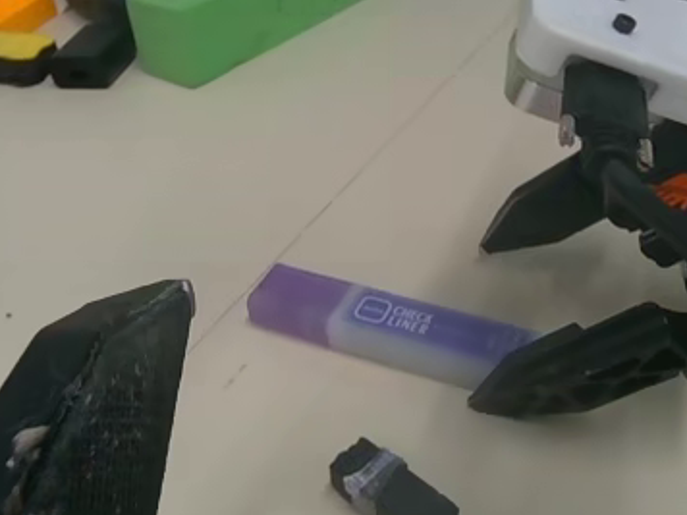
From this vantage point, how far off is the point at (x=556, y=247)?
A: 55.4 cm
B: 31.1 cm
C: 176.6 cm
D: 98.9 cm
B
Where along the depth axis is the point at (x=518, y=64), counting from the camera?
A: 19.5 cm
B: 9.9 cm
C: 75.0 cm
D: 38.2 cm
A
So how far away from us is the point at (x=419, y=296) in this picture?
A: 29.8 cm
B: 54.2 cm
A
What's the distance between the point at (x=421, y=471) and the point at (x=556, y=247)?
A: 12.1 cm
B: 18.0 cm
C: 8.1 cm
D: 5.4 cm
A
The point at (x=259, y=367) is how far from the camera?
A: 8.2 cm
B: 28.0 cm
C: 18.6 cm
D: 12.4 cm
B
